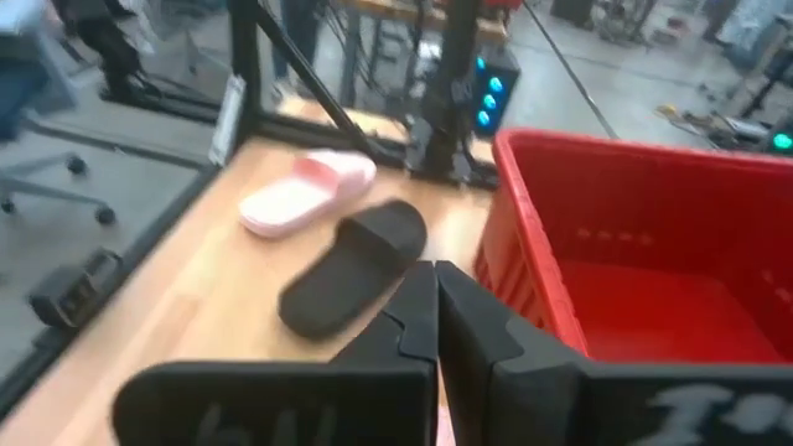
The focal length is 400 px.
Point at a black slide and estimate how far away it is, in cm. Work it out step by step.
Location: (376, 249)
Edges: (331, 246), (380, 296)
Size in pixels = sqrt((380 - 331)**2 + (296 - 246)**2) = 70 px
Physical size ~ 9.4 cm
Distance from the camera = focal length * physical size / size in pixels = 400 * 9.4 / 70 = 53.7 cm
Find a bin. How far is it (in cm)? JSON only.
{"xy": [635, 254], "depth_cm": 61.4}
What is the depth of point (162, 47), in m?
3.027
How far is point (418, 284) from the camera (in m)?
0.091
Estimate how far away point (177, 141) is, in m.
2.268
